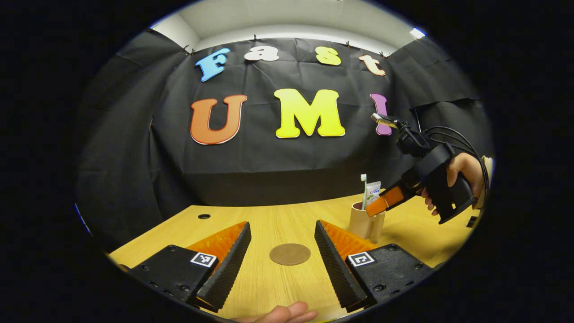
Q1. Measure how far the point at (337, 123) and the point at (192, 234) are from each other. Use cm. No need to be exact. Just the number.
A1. 80

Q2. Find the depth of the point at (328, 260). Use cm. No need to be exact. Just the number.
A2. 8

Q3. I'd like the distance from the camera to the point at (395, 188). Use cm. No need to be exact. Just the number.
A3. 20

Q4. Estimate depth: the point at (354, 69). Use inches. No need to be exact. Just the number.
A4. 27

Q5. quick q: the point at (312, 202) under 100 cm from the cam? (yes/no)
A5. yes

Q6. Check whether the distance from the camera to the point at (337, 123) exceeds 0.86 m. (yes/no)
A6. no

